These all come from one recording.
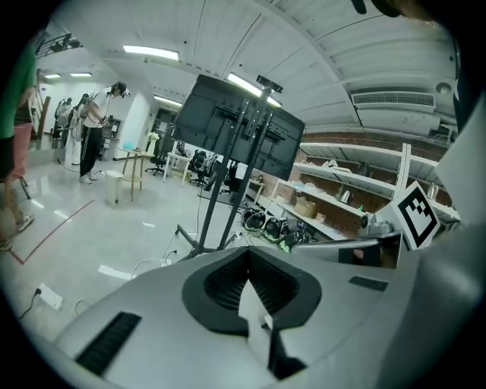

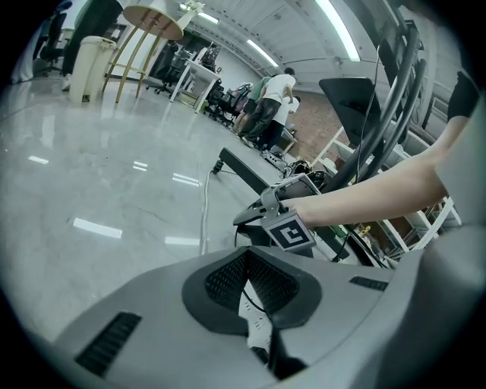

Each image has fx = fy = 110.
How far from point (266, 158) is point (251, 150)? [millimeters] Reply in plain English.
Around 273 mm, point to point.

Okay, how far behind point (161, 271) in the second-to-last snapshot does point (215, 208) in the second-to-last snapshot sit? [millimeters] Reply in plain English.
1943 mm farther.

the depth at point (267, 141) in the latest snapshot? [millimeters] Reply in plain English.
1951 mm, roughly.

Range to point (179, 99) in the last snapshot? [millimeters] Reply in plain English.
Close to 1647 mm.

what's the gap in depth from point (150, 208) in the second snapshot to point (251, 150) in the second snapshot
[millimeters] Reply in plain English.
Close to 1227 mm.

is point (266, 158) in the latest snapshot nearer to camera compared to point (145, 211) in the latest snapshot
No

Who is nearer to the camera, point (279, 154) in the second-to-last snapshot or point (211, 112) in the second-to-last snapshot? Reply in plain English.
Going with point (211, 112) in the second-to-last snapshot.

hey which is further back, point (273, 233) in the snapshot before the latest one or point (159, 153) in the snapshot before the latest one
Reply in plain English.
Point (159, 153) in the snapshot before the latest one is deeper.

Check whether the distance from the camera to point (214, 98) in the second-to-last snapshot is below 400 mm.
No

